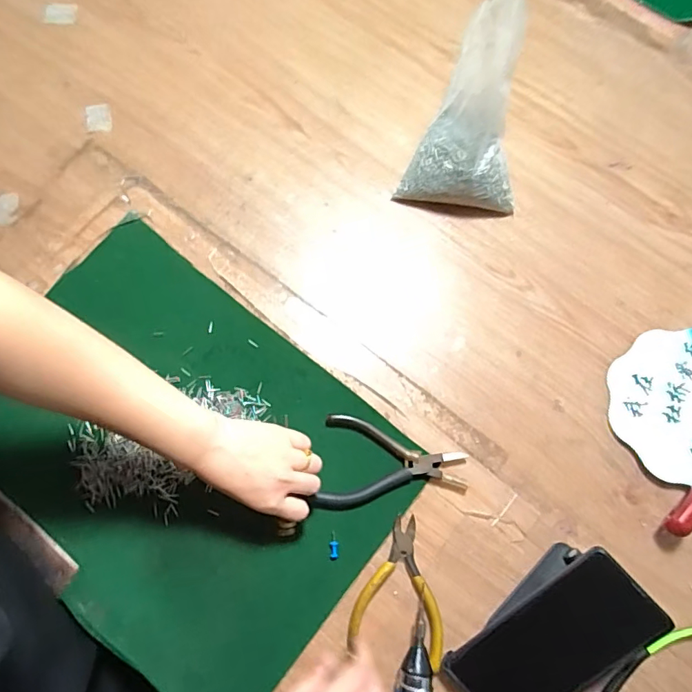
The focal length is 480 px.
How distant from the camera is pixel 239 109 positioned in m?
0.58

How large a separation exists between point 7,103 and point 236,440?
1.703 ft

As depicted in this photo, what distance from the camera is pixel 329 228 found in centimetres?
54.8

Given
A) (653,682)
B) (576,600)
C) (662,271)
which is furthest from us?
(662,271)

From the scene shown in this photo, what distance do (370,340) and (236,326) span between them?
142mm

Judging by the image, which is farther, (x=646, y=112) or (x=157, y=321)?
(x=646, y=112)

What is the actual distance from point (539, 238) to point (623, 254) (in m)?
0.09

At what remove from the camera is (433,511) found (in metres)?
0.46

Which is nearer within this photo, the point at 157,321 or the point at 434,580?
the point at 434,580

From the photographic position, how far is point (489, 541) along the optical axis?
45.8cm

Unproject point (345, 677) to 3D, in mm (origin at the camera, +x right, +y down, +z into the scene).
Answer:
(-1, 238, 341)

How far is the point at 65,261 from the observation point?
0.52 meters

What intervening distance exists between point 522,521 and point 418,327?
8.44 inches

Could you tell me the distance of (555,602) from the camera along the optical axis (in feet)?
1.29

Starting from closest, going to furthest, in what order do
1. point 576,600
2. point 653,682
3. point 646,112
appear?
point 576,600
point 653,682
point 646,112

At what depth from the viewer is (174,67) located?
1.946 feet

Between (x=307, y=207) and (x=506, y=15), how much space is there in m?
0.27

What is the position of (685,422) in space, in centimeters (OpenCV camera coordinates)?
(33.6, 7.7, 49.1)

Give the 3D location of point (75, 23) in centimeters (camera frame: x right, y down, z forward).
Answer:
(-34.2, -40.7, 60.2)

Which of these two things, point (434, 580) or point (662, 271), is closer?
point (434, 580)

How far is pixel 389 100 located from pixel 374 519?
479 mm

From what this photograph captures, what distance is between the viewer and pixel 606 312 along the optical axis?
0.53 metres

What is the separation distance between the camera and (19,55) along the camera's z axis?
0.59 metres
